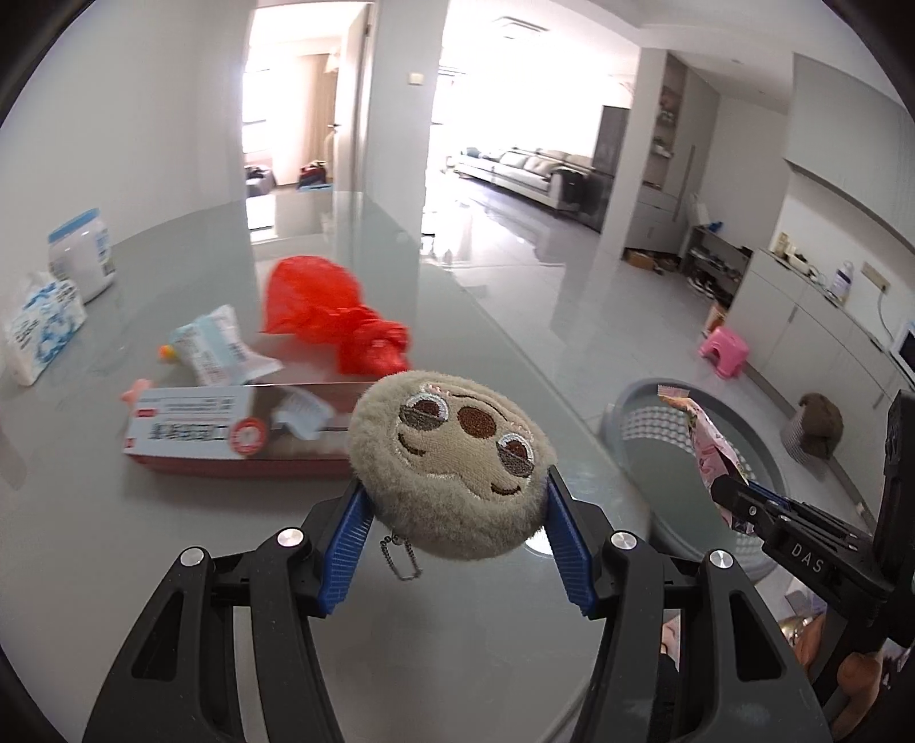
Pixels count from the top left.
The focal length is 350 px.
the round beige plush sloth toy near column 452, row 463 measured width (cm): 6
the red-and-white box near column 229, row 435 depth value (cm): 18
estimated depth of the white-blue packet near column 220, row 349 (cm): 24
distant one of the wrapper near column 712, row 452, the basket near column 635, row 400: basket
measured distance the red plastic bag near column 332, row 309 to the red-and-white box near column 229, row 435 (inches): 6
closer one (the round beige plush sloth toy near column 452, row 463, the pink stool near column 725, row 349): round beige plush sloth toy
